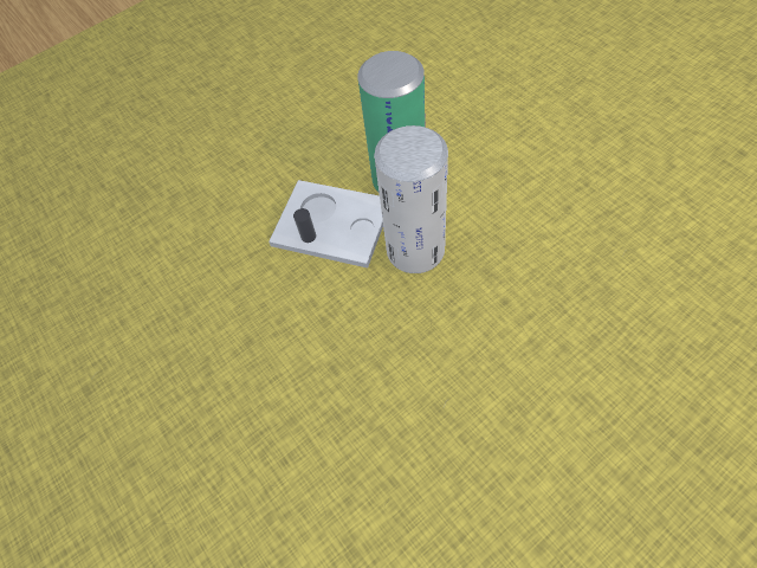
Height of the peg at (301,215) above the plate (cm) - 3 cm
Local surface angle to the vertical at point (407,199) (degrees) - 0 degrees
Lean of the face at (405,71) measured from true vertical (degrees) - 90 degrees
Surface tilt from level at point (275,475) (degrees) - 0 degrees
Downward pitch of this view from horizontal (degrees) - 60 degrees
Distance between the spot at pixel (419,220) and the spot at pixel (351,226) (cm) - 11 cm
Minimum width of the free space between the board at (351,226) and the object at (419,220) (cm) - 1 cm
